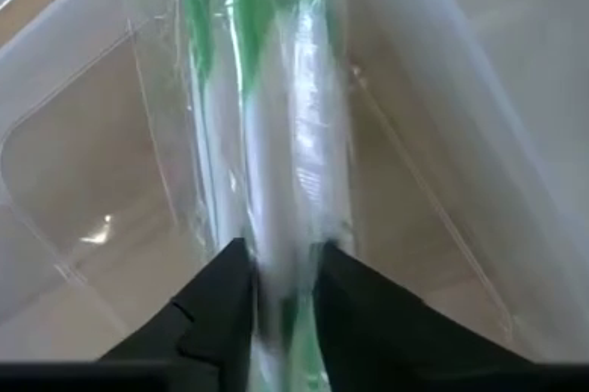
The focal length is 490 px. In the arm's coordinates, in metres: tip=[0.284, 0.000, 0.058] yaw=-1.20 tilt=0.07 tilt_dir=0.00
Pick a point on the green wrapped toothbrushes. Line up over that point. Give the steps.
Green wrapped toothbrushes: at (264, 126)
Going straight down, the gripper lands at: (282, 260)
Error right in the image ≈ -0.003 m
Error up in the image ≈ 0.030 m
Image right, in the arm's axes = (cos(yaw), sin(yaw)) = (cos(-1.20), sin(-1.20)) = (0.362, -0.932)
Image up, in the arm's axes = (-sin(yaw), cos(yaw)) = (0.932, 0.362)
Move = error right × image right + error up × image up = -0.003 × (0.362, -0.932) + 0.030 × (0.932, 0.362) = (0.027, 0.014) m
Target = tip + move = (0.284, 0.000) + (0.027, 0.014) = (0.311, 0.014) m
Length of the move = √(0.027² + 0.014²) = 0.030 m
Lined up before moving (within 0.02 m)? 0.030 ≥ 0.02, so no
